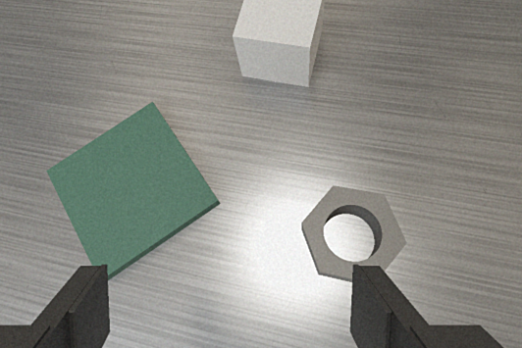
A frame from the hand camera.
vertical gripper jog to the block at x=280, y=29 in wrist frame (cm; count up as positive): 9.5
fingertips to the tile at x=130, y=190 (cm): 10.1
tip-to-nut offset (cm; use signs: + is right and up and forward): 6.0, 1.3, 5.5
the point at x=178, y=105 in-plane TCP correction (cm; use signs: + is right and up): -3.0, 5.7
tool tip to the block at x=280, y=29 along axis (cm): 8.1
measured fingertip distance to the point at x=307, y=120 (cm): 11.7
